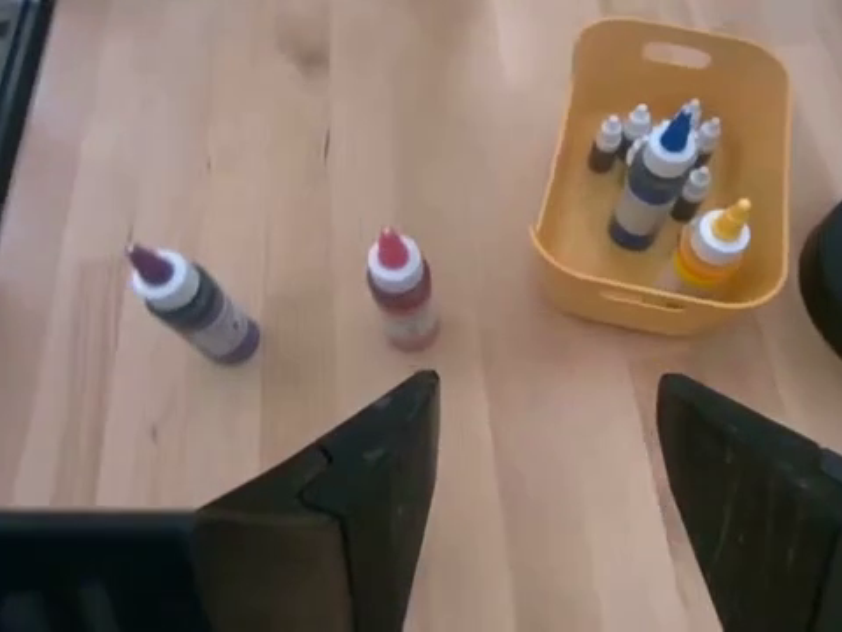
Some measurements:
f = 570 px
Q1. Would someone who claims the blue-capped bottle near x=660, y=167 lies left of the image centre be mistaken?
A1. yes

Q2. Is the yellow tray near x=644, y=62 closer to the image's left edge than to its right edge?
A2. no

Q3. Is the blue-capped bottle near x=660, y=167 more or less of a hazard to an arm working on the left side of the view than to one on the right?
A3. less

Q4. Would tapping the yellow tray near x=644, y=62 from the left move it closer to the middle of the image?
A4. no

